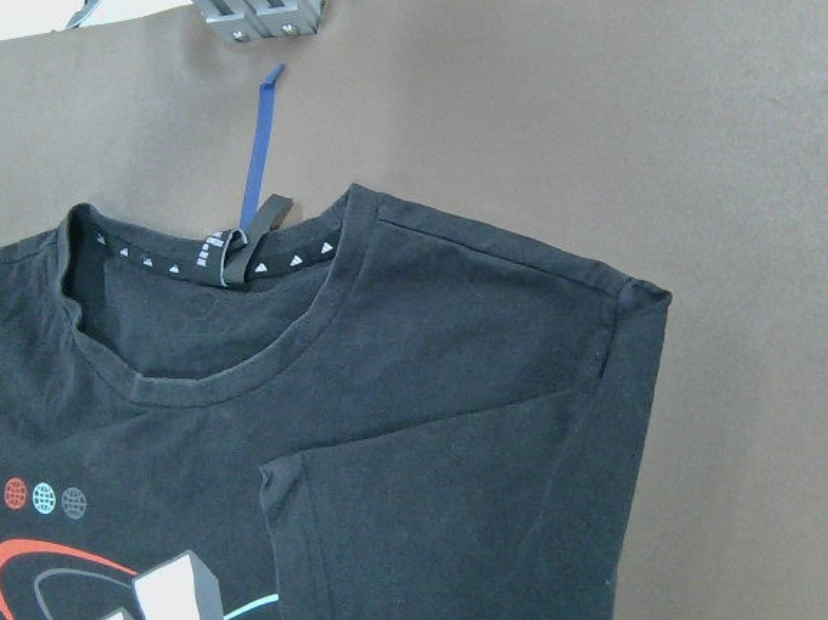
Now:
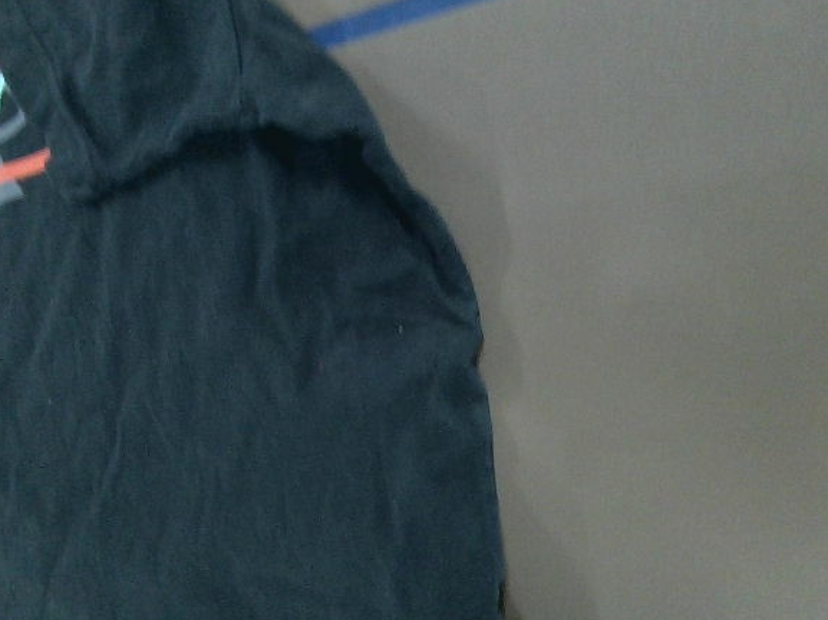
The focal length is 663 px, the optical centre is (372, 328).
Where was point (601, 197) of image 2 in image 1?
out of view
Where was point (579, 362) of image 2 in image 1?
out of view
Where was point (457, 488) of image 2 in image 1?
out of view
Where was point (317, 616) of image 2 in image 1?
out of view
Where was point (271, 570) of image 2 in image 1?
out of view
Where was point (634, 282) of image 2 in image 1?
out of view
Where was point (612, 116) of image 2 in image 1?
out of view
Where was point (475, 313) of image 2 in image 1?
out of view
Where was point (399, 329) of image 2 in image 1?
out of view
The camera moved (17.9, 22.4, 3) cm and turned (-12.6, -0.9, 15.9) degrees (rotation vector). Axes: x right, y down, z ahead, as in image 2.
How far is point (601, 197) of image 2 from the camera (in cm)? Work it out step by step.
Match in image 1: out of view, so can't triangulate
Depth by eye ≈ 21.5 cm
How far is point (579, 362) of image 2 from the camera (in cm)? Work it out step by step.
Match in image 1: out of view, so can't triangulate
Depth by eye ≈ 22.4 cm
